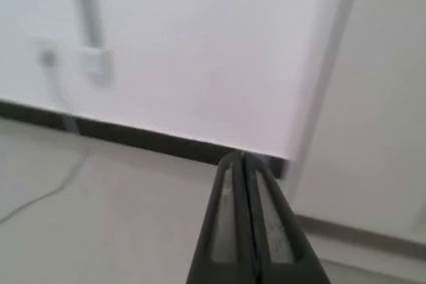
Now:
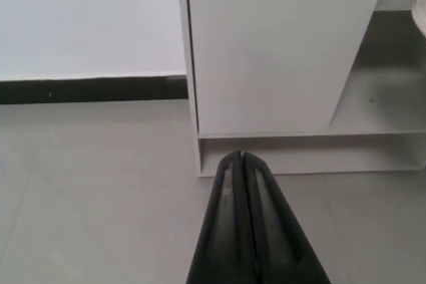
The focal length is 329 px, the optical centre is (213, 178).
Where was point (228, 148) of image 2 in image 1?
[306, 229]
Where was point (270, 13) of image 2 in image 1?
[384, 126]
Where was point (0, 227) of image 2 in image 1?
[96, 242]
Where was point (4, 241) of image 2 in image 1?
[97, 255]
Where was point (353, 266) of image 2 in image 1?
out of view
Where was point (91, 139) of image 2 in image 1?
[187, 190]
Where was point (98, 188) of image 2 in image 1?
[184, 233]
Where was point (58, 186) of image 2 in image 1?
[151, 221]
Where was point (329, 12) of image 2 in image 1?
out of view
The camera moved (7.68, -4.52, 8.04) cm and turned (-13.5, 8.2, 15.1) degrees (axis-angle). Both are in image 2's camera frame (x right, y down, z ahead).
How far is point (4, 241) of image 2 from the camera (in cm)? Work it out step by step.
Same point in image 1: (97, 255)
Lens distortion: small
Corrected for the turn = (97, 255) rotated by (13.5, -8.2, -15.1) degrees = (62, 213)
Shift in x = 62 − 4 = 58 px
Pixels from centre = 62 − 213 = -151 px
Depth = (focal length × move right − pixels from centre × move ahead) ÷ shift = (329 × 7.68 − (-151) × 8.04) ÷ 58 = (2526.72 − (-1214.04)) ÷ 58 = 3740.76 ÷ 58 = 64.5 cm
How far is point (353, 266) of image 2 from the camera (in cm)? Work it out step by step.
Same point in image 1: out of view, so can't triangulate
Depth ≈ 61.3 cm
